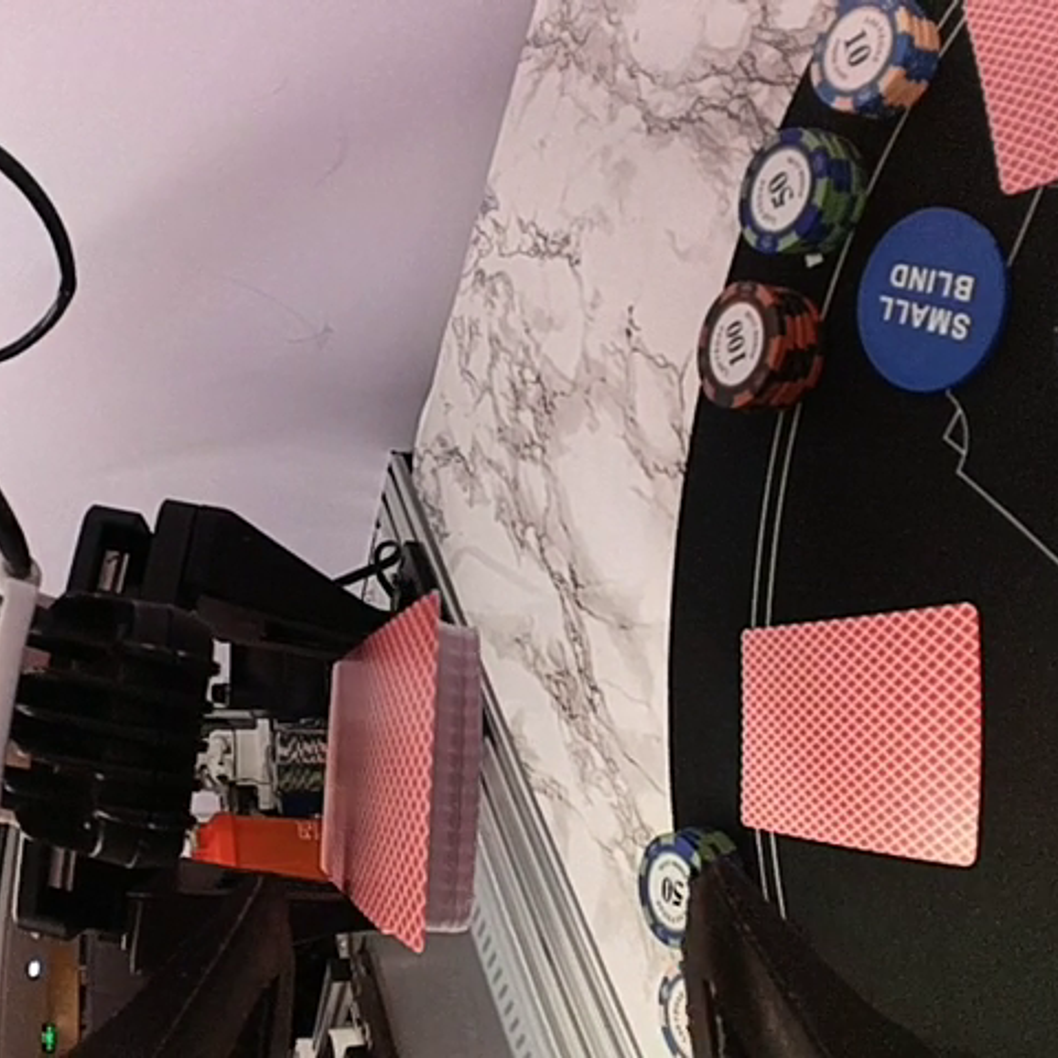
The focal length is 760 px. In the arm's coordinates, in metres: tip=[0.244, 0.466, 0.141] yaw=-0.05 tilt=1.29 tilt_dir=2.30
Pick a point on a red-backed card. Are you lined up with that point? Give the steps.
Red-backed card: at (860, 715)
Going straight down, the gripper lands at: (996, 804)
Error right in the image ≈ -0.040 m
Error up in the image ≈ 0.026 m
Image right, in the arm's axes = (cos(yaw), sin(yaw)) = (cos(-0.05), sin(-0.05)) = (0.999, -0.050)
Image up, in the arm's axes = (-sin(yaw), cos(yaw)) = (0.050, 0.999)
Move = error right × image right + error up × image up = -0.040 × (0.999, -0.050) + 0.026 × (0.050, 0.999) = (-0.039, 0.028) m
New position = tip + move = (0.244, 0.466) + (-0.039, 0.028) = (0.205, 0.494) m
Length of the move = √((-0.039)² + 0.028²) = 0.048 m
Lined up (within 0.02 m)? 0.048 ≥ 0.02, so no
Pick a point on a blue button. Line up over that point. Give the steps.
Blue button: at (933, 292)
Going straight down, the gripper lands at: (996, 804)
Error right in the image ≈ 0.012 m (as if seen from straight overhead; perspective puts the point's pixel left of the landing spot)
Error up in the image ≈ 0.124 m
Image right, in the arm's axes = (cos(yaw), sin(yaw)) = (cos(-0.05), sin(-0.05)) = (0.999, -0.050)
Image up, in the arm's axes = (-sin(yaw), cos(yaw)) = (0.050, 0.999)
Move = error right × image right + error up × image up = 0.012 × (0.999, -0.050) + 0.124 × (0.050, 0.999) = (0.018, 0.123) m
New position = tip + move = (0.244, 0.466) + (0.018, 0.123) = (0.262, 0.589) m
Length of the move = √(0.018² + 0.123²) = 0.124 m
Already lined up (within 0.02 m)? 0.124 ≥ 0.02, so no
